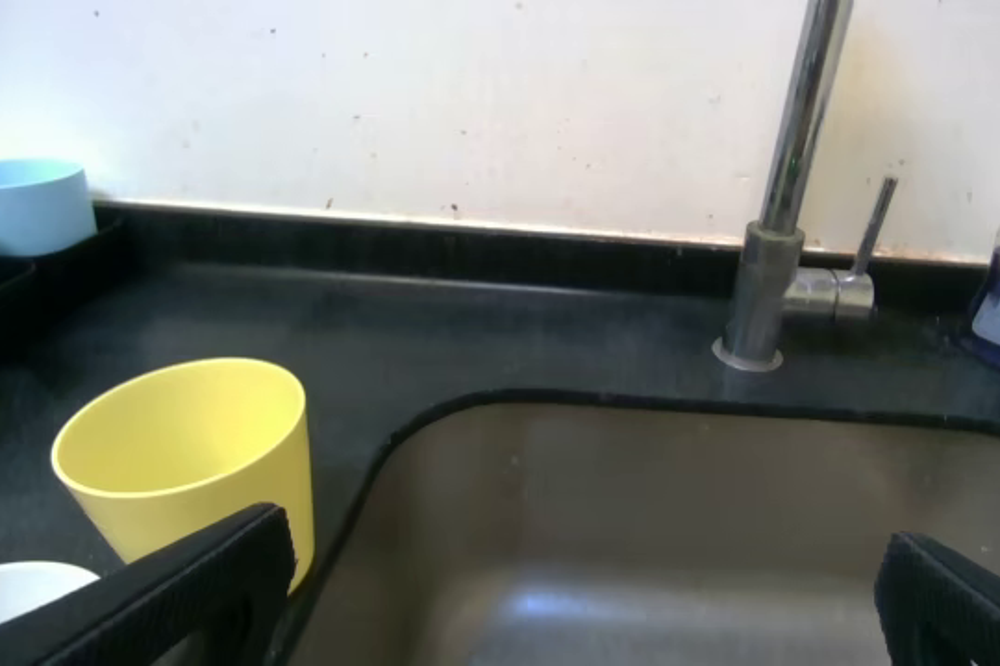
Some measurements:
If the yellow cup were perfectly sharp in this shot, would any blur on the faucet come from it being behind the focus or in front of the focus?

behind the focus

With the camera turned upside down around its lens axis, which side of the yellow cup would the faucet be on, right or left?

left

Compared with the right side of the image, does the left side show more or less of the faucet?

less

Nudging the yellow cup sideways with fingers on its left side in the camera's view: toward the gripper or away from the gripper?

toward the gripper

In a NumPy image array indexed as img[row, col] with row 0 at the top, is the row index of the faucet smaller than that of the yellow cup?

yes

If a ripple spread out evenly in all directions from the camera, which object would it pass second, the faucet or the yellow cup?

the faucet

